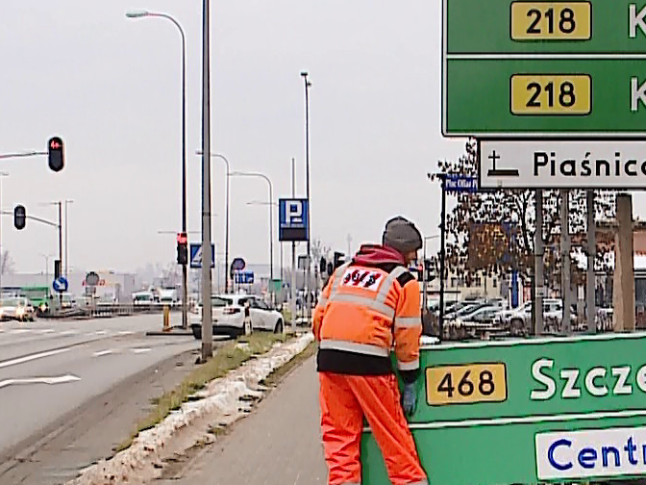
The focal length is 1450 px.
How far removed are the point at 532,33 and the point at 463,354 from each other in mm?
2468

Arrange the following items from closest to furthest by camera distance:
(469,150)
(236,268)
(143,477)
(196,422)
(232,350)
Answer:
(143,477) < (196,422) < (232,350) < (469,150) < (236,268)

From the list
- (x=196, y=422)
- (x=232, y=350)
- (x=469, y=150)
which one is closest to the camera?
(x=196, y=422)

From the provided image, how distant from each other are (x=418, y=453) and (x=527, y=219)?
91.4 feet

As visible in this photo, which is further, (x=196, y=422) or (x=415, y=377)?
(x=196, y=422)

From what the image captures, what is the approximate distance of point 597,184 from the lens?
9874mm

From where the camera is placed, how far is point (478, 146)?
10.4m

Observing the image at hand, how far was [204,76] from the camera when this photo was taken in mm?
29261

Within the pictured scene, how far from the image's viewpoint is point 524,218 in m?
35.9

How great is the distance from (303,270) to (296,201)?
38241 mm

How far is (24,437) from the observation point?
629 inches

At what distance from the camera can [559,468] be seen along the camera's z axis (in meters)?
8.62

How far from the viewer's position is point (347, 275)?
28.3 ft

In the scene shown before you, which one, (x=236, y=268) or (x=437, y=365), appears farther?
(x=236, y=268)

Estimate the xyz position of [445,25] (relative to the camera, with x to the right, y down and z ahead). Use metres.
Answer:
(0.84, -1.48, 9.90)

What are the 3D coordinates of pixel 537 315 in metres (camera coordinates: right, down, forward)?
(1.58, 0.54, 10.63)

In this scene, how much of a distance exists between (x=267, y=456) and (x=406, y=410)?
4492 millimetres

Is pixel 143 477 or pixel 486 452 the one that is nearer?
pixel 486 452

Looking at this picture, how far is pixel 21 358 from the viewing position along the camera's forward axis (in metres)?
32.5

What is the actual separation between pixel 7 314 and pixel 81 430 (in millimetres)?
56529

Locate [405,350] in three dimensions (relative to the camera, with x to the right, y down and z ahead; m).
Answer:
(0.48, 0.63, 8.49)

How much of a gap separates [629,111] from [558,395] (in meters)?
2.28

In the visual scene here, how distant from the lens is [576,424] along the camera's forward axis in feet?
28.3
